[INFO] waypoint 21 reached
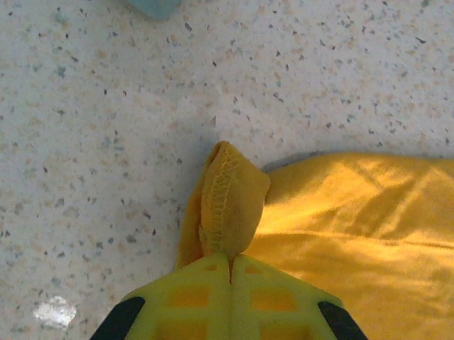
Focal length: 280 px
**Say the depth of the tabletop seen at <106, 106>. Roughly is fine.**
0.11 m

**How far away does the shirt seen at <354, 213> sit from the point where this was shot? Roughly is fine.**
0.12 m

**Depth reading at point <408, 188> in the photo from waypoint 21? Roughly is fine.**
0.12 m

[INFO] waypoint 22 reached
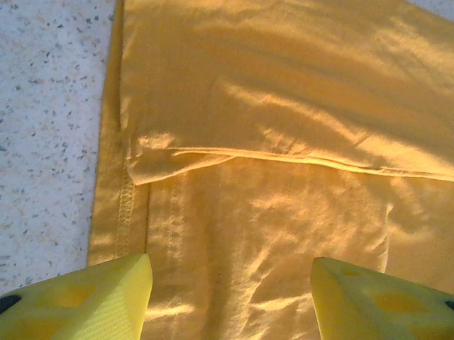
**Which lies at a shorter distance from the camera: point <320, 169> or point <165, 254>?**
Point <165, 254>

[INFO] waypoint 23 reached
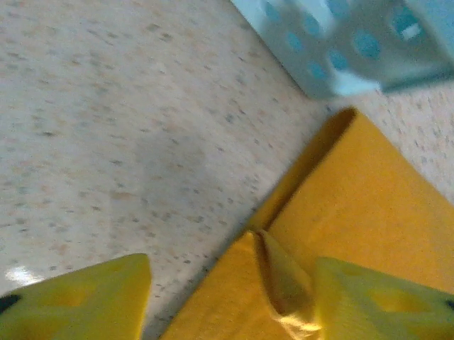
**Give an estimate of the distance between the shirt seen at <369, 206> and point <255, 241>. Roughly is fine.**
0.06 m

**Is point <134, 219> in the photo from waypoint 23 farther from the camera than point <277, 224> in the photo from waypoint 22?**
No

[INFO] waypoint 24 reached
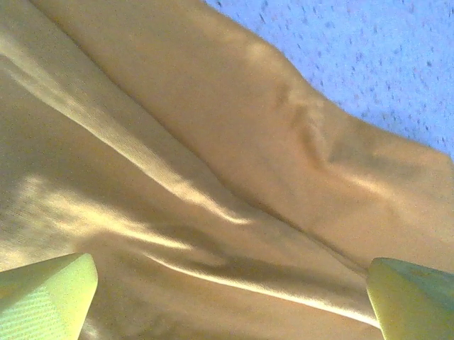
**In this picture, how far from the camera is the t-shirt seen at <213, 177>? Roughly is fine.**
0.15 m

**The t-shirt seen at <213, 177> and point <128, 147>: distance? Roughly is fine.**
0.05 m

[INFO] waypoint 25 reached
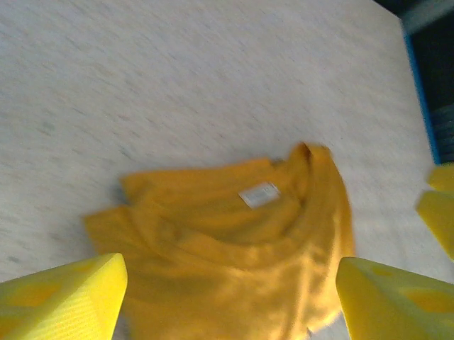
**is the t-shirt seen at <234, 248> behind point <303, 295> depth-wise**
No

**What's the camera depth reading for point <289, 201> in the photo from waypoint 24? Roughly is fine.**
0.17 m

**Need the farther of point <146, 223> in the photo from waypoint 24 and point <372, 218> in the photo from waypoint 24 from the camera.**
Point <372, 218> in the photo from waypoint 24

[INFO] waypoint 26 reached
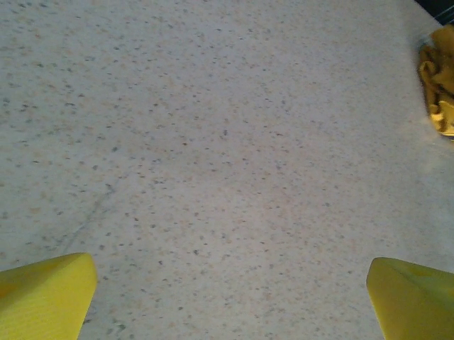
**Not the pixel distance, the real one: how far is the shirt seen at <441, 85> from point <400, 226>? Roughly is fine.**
0.27 m

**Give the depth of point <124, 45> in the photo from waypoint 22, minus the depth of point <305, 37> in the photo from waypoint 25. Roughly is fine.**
-0.29 m

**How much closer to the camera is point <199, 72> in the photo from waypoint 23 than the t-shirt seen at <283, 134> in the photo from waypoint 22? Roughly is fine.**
0.05 m

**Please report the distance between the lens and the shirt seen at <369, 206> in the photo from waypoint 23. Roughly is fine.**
0.14 m

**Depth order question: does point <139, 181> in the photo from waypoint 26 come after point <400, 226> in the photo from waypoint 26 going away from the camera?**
No

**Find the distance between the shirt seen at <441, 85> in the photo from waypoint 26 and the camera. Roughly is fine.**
0.45 m

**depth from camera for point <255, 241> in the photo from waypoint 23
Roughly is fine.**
0.13 m

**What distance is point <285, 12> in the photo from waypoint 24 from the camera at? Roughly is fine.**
0.16 m

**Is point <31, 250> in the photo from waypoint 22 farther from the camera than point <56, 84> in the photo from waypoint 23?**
Yes

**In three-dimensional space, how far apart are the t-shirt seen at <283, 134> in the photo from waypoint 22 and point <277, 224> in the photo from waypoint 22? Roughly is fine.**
0.06 m

